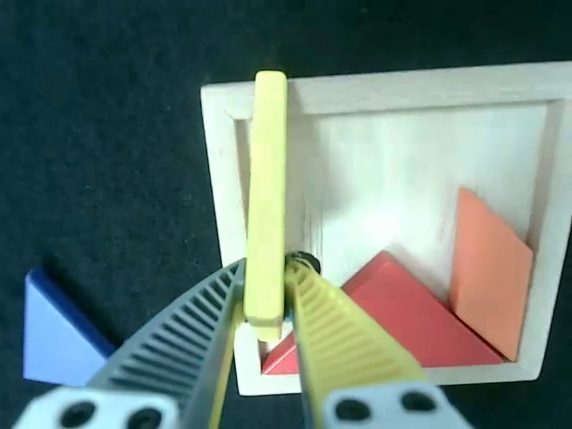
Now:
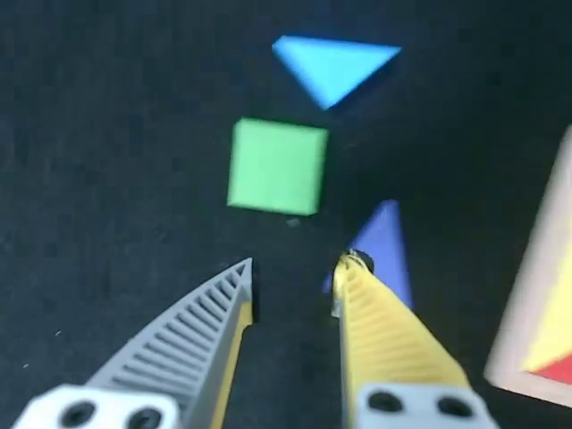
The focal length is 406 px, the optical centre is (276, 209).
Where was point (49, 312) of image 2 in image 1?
out of view
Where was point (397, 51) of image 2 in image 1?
out of view
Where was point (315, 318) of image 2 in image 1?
hidden
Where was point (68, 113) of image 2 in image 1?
out of view
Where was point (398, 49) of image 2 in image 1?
out of view
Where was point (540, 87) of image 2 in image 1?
[118, 95]
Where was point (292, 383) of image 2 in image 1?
out of view
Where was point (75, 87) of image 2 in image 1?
out of view
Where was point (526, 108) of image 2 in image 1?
[118, 126]
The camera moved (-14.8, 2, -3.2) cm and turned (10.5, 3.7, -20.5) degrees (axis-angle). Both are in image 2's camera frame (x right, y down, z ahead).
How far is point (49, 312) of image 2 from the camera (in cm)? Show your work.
Same point in image 1: out of view, so can't triangulate
Depth: about 18.1 cm
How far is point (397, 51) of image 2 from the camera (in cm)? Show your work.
Same point in image 1: out of view, so can't triangulate
Depth: about 15.9 cm
